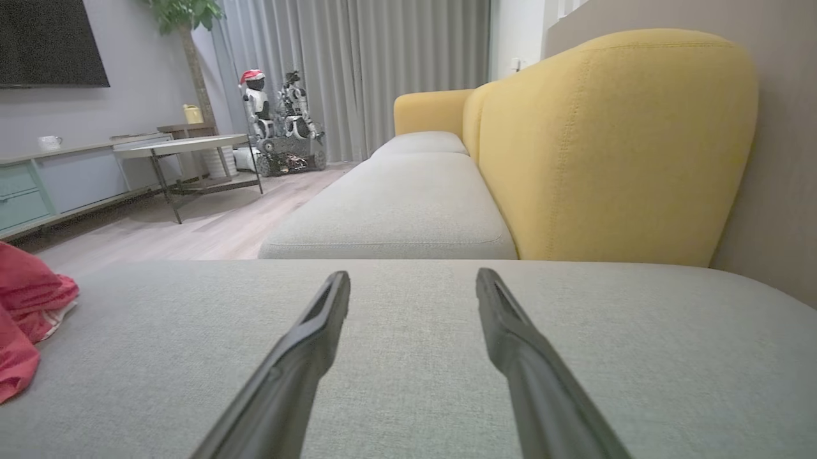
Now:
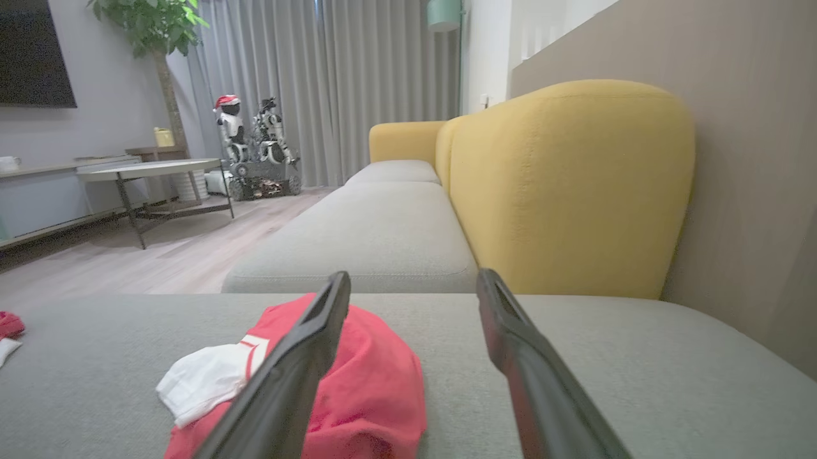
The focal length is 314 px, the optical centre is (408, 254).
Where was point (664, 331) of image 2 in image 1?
[718, 297]
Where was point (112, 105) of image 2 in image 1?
[142, 83]
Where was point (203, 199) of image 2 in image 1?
[232, 175]
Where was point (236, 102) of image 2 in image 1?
[260, 77]
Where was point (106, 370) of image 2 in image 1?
[157, 325]
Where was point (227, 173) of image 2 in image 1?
[254, 149]
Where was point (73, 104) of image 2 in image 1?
[106, 84]
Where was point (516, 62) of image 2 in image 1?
[551, 21]
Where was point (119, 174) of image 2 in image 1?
[153, 151]
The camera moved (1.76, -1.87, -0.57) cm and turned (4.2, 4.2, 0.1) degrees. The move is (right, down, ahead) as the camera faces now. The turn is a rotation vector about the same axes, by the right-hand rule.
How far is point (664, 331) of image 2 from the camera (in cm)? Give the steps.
Same point in image 1: (718, 297)
Lens distortion: too large to triangulate
Depth by eye ≈ 37.2 cm
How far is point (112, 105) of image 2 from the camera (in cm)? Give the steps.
Same point in image 1: (142, 83)
Lens distortion: too large to triangulate
Depth by eye ≈ 253.6 cm
